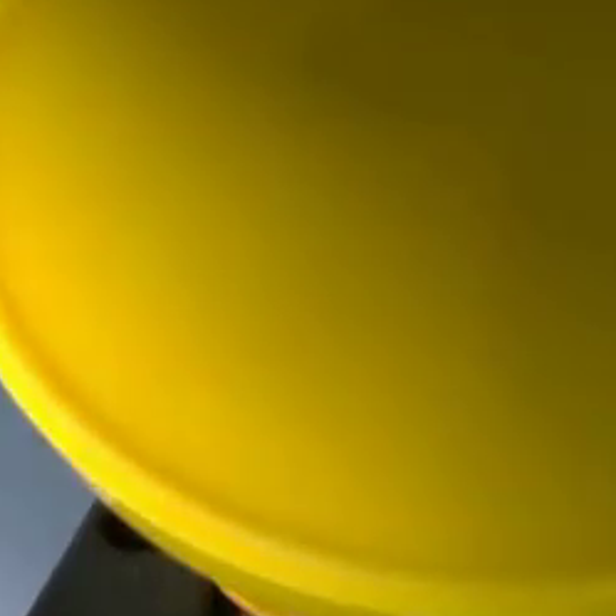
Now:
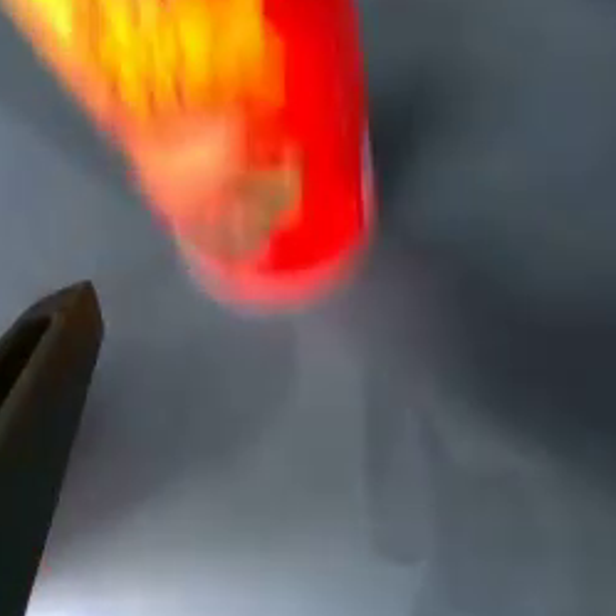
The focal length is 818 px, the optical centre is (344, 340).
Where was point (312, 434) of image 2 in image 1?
out of view
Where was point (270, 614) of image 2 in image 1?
out of view
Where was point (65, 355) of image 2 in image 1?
on the gripper
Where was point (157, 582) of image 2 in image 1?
out of view
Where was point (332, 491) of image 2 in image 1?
out of view
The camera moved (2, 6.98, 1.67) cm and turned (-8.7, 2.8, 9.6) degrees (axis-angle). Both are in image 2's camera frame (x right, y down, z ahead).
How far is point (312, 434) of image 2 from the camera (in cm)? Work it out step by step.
Same point in image 1: out of view, so can't triangulate
Estimated depth ≈ 24.2 cm
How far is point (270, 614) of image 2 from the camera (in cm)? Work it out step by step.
Same point in image 1: out of view, so can't triangulate
Estimated depth ≈ 22.6 cm
